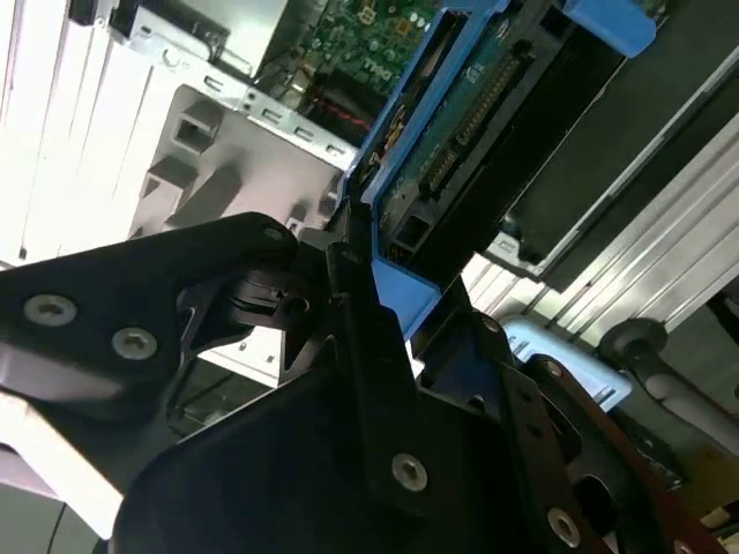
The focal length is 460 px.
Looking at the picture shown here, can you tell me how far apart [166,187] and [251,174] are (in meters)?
0.090

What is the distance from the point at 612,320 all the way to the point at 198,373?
1.463 metres

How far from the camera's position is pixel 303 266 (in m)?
0.115

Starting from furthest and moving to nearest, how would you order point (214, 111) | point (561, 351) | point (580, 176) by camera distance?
point (561, 351) → point (214, 111) → point (580, 176)

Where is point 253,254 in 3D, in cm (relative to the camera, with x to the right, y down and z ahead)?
(-2.5, -0.4, 10.1)

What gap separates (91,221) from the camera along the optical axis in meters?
0.513

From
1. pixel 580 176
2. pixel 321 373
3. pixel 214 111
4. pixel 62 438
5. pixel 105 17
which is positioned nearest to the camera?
pixel 62 438

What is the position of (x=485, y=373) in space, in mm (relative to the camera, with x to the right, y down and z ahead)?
(27, 22, 104)

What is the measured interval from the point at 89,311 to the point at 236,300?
39 millimetres

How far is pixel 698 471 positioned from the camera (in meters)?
1.856

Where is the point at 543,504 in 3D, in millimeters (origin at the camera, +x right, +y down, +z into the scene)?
(27, 35, 69)

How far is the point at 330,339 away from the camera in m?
0.091

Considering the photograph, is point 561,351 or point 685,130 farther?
point 561,351

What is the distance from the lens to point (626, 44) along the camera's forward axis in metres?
0.094

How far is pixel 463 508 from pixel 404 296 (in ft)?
0.204

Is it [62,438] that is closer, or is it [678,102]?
[62,438]

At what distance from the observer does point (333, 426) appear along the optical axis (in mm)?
73

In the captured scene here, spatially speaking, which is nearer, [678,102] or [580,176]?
[678,102]

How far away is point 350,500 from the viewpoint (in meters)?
0.064

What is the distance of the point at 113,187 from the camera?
0.491m

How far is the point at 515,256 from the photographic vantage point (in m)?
0.323

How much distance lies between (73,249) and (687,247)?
2.325 feet

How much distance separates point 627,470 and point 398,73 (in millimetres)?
384
